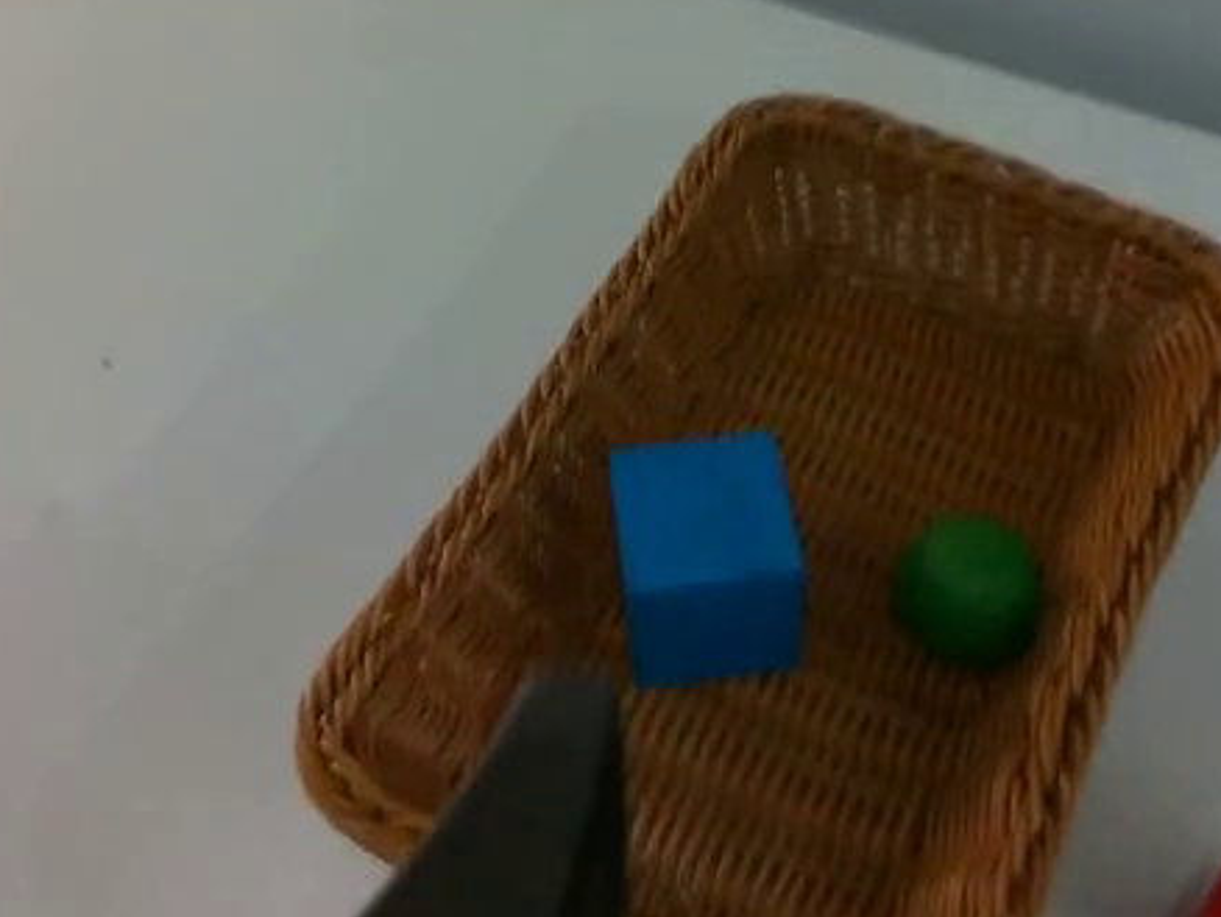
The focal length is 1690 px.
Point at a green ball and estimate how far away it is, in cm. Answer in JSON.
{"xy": [968, 589], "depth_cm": 48.7}
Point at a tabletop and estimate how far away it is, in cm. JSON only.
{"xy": [146, 163], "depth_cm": 65.1}
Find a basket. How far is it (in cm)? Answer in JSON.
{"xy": [882, 416], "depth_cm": 56.9}
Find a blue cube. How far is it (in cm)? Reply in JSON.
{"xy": [706, 556], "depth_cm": 46.6}
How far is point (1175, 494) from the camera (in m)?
0.49
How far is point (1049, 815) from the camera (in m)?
0.43
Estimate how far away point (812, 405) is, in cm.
57.2
